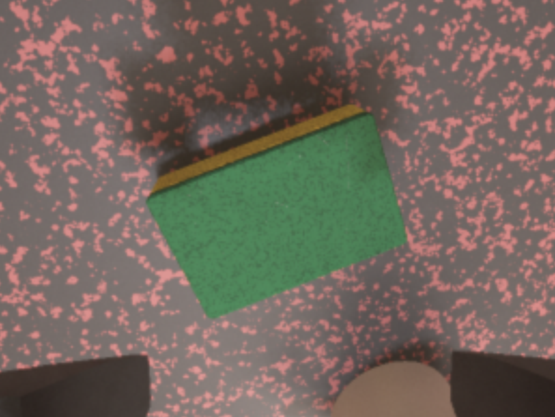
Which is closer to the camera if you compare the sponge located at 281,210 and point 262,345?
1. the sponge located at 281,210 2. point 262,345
1.
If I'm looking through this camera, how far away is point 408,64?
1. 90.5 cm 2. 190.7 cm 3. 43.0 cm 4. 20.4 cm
4.
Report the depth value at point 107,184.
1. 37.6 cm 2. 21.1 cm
2.
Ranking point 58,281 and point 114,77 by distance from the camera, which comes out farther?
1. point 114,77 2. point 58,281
2.
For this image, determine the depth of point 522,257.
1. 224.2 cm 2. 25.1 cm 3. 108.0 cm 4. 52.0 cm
2.
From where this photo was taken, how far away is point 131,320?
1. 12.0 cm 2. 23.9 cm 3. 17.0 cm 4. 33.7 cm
2.
